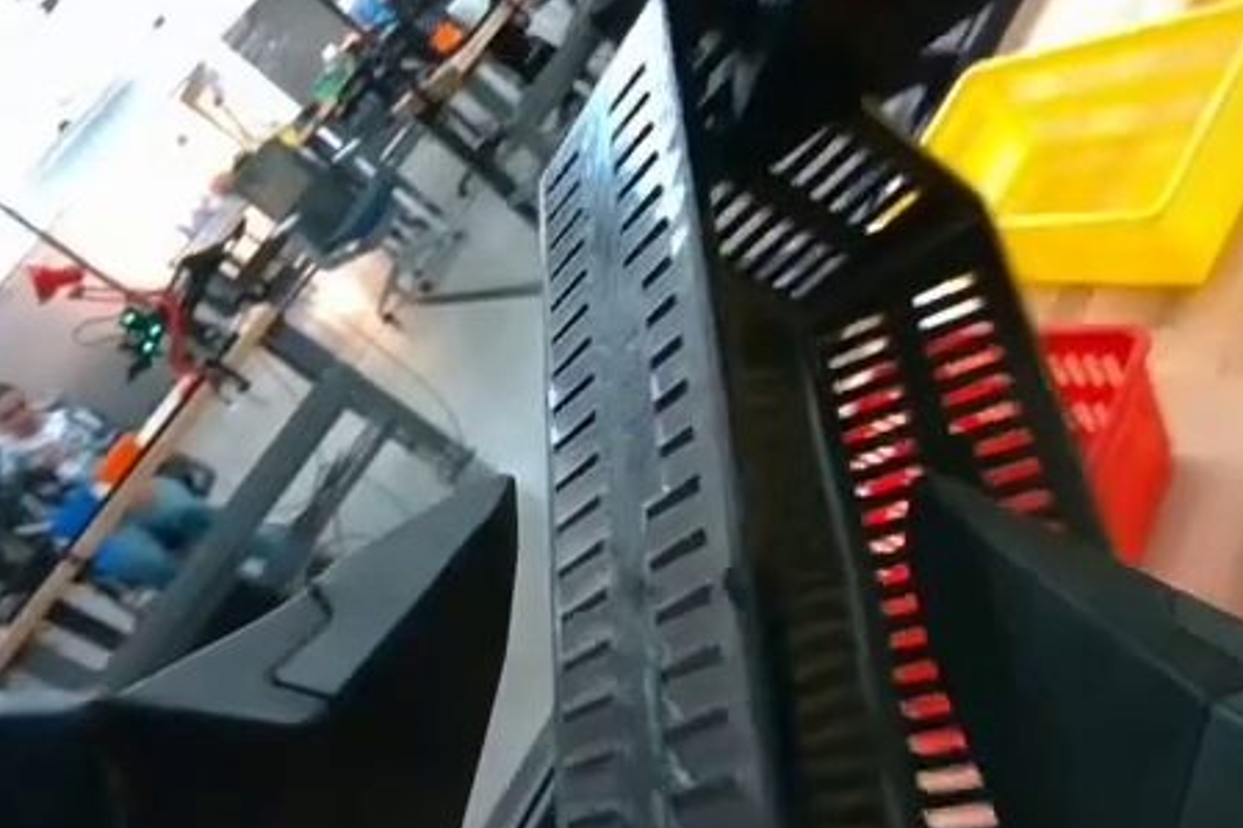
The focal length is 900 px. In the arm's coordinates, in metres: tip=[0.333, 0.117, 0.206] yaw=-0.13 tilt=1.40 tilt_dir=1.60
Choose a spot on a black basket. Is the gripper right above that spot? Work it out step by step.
Black basket: at (795, 366)
Going straight down, the gripper lands: below the picture
Offset right in the picture ≈ -0.005 m
Offset up in the picture ≈ 0.082 m
Picture right, in the arm's axes = (cos(yaw), sin(yaw)) = (cos(-0.13), sin(-0.13)) = (0.992, -0.130)
Picture up, in the arm's axes = (-sin(yaw), cos(yaw)) = (0.130, 0.992)
Move = offset right * picture right + offset up * picture up = -0.005 * (0.992, -0.130) + 0.082 * (0.130, 0.992) = (0.006, 0.082) m
Goal = tip + move = (0.333, 0.117) + (0.006, 0.082) = (0.339, 0.199) m
Length of the move = sqrt(0.006^2 + 0.082^2) = 0.082 m
Lined up (within 0.02 m)? 0.082 >= 0.02, so no
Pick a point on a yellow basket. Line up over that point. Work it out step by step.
Yellow basket: at (1111, 134)
Going straight down, the gripper lands: below the picture
Offset right in the picture ≈ 0.112 m
Offset up in the picture ≈ 0.349 m
Picture right, in the arm's axes = (cos(yaw), sin(yaw)) = (cos(-0.13), sin(-0.13)) = (0.992, -0.130)
Picture up, in the arm's axes = (-sin(yaw), cos(yaw)) = (0.130, 0.992)
Move = offset right * picture right + offset up * picture up = 0.112 * (0.992, -0.130) + 0.349 * (0.130, 0.992) = (0.156, 0.332) m
Goal = tip + move = (0.333, 0.117) + (0.156, 0.332) = (0.489, 0.449) m
Length of the move = sqrt(0.156^2 + 0.332^2) = 0.367 m
Already lined up (within 0.02 m)? 0.367 >= 0.02, so no
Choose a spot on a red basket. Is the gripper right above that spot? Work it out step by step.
Red basket: at (1097, 355)
Going straight down, the gripper lands: below the picture
Offset right in the picture ≈ 0.044 m
Offset up in the picture ≈ 0.188 m
Picture right, in the arm's axes = (cos(yaw), sin(yaw)) = (cos(-0.13), sin(-0.13)) = (0.992, -0.130)
Picture up, in the arm's axes = (-sin(yaw), cos(yaw)) = (0.130, 0.992)
Move = offset right * picture right + offset up * picture up = 0.044 * (0.992, -0.130) + 0.188 * (0.130, 0.992) = (0.068, 0.181) m
Goal = tip + move = (0.333, 0.117) + (0.068, 0.181) = (0.401, 0.298) m
Length of the move = sqrt(0.068^2 + 0.181^2) = 0.193 m
Lined up (within 0.02 m)? 0.193 >= 0.02, so no
